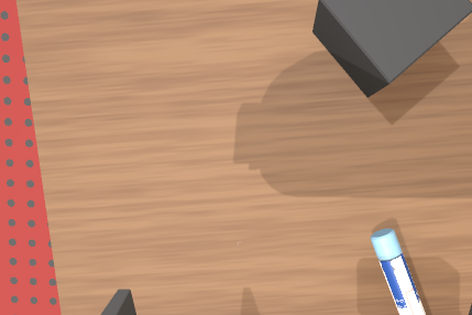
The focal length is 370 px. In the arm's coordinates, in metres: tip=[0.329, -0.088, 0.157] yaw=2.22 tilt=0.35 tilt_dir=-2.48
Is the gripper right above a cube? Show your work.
Cube: pixel (388, 10)
Going straight down, the gripper lands at: (296, 237)
Gap right in the image ≈ 0.039 m
Gap up in the image ≈ 0.113 m
Image right, in the arm's axes = (cos(yaw), sin(yaw)) = (cos(2.22), sin(2.22)) = (-0.605, 0.797)
Image up, in the arm's axes = (-sin(yaw), cos(yaw)) = (-0.797, -0.605)
Move = gap right × image right + gap up × image up = 0.039 × (-0.605, 0.797) + 0.113 × (-0.797, -0.605) = (-0.114, -0.037) m
Target = tip + move = (0.329, -0.088) + (-0.114, -0.037) = (0.215, -0.125) m
Distance to move = √((-0.114)² + (-0.037)²) = 0.120 m
Lined up (within 0.02 m)? 0.120 ≥ 0.02, so no
